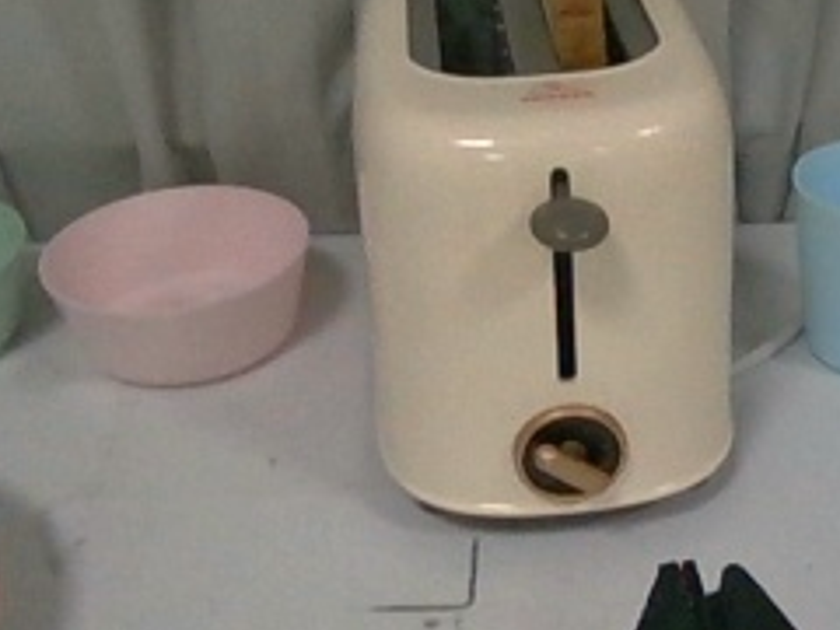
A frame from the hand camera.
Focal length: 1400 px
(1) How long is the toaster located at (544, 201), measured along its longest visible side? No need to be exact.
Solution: approximately 195 mm
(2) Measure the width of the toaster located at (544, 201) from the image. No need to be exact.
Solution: approximately 123 mm
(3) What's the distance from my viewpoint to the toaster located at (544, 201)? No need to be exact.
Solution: approximately 439 mm
